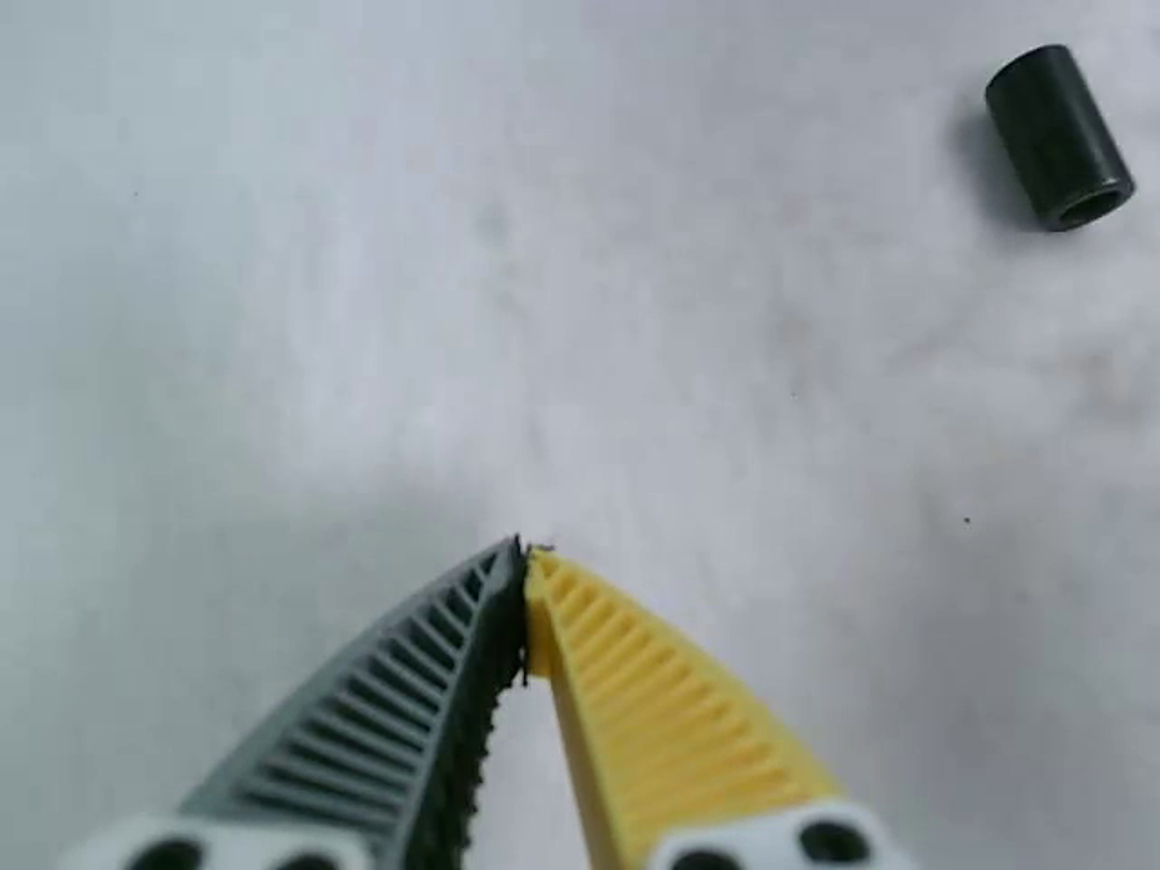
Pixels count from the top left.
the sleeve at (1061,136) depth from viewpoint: 16.7 centimetres
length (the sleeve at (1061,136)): 3.8 centimetres
